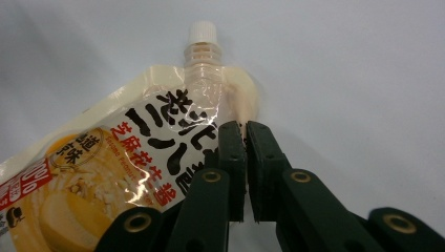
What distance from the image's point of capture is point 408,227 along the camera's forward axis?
0.05m

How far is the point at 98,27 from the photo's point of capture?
16.5 cm

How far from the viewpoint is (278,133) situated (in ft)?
0.40

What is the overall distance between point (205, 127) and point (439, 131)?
0.396 ft

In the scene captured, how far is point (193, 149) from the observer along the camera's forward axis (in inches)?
4.35

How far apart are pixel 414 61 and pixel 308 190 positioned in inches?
5.24

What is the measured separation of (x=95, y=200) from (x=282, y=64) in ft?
0.40

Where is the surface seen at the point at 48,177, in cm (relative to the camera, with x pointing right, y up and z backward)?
(-7.4, -2.2, -9.6)

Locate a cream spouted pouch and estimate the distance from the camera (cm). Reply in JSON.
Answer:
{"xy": [105, 173], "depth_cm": 9.7}

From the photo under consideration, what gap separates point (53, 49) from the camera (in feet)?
0.52

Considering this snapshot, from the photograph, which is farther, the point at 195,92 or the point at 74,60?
the point at 74,60

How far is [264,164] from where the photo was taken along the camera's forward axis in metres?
0.07

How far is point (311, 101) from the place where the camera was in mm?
129

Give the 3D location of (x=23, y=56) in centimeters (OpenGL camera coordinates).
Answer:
(-13.7, 4.8, -15.6)

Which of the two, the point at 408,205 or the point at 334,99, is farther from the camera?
the point at 334,99

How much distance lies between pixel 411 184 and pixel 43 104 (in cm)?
20.4

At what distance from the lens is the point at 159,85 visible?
0.13 metres

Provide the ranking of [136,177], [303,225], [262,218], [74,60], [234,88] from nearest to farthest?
[303,225]
[262,218]
[136,177]
[234,88]
[74,60]
